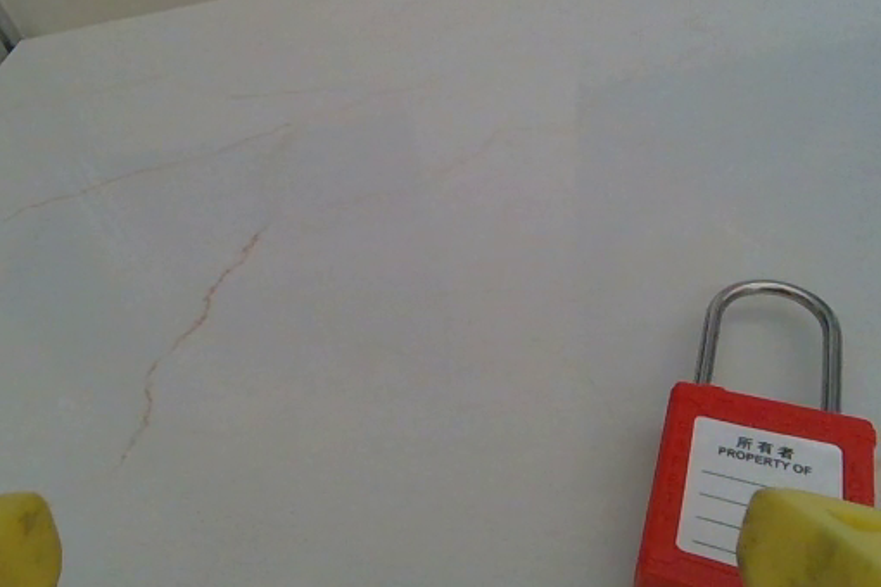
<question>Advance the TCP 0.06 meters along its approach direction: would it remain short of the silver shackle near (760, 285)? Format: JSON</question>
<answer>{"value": true}</answer>
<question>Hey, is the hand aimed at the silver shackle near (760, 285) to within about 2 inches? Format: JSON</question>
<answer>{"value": false}</answer>
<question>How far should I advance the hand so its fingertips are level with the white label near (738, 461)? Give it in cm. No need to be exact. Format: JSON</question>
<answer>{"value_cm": 4}</answer>
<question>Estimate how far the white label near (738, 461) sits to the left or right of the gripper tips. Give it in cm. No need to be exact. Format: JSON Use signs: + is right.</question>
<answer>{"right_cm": 7}</answer>
